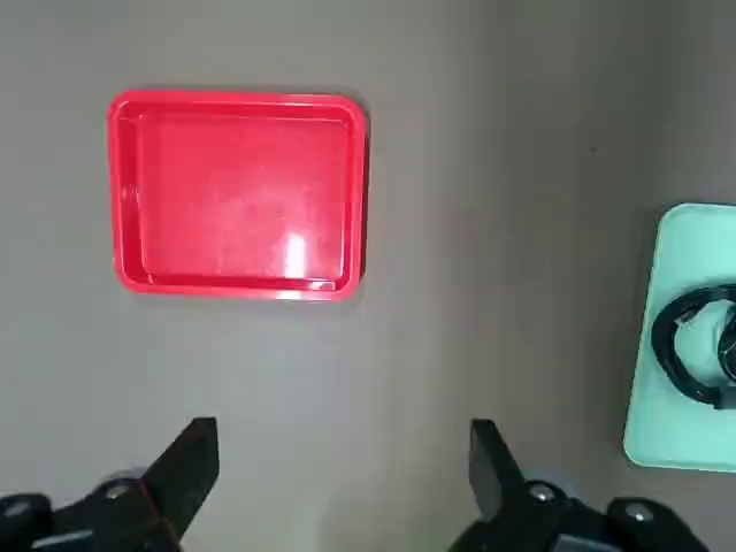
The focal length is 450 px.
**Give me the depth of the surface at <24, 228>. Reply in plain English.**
I'd estimate 62.2 centimeters.

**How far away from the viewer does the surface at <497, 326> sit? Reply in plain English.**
Around 62.9 centimeters.

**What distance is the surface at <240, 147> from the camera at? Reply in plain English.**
Approximately 59.8 centimeters.

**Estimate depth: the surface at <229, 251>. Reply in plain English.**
Depth: 62.0 centimeters.

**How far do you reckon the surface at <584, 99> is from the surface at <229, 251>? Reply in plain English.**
The distance is about 51.8 centimeters.

